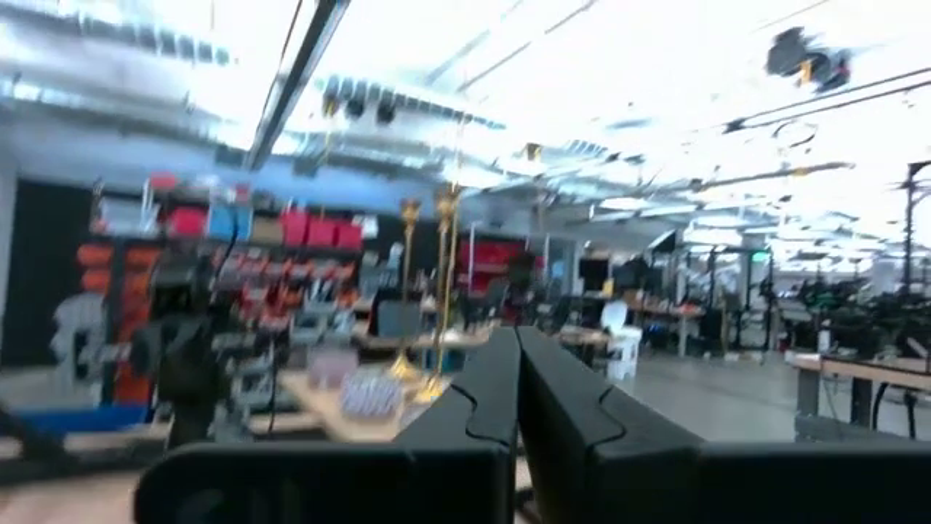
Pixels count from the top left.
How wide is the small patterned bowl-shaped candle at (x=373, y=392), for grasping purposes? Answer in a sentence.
Edge to edge, the small patterned bowl-shaped candle at (x=373, y=392) spans 5.8 centimetres.
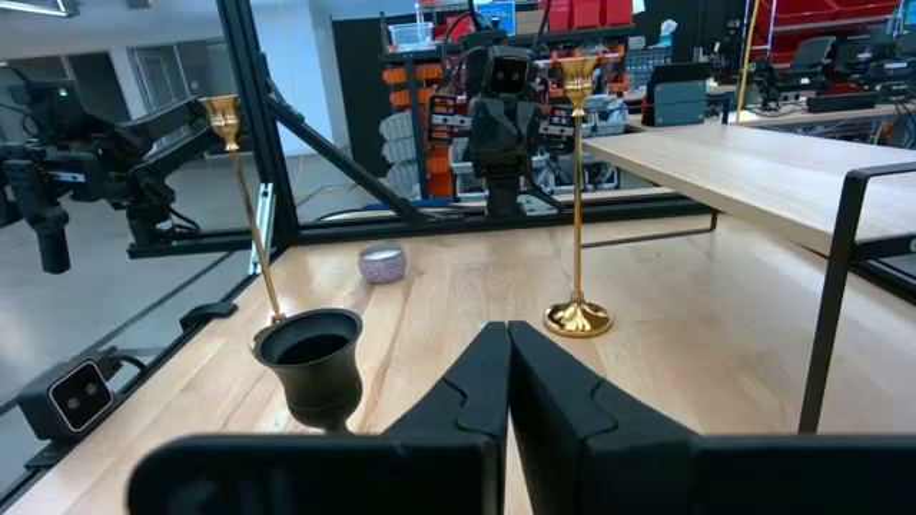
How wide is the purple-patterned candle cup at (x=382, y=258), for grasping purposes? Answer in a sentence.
Edge to edge, the purple-patterned candle cup at (x=382, y=258) spans 5.8 centimetres.
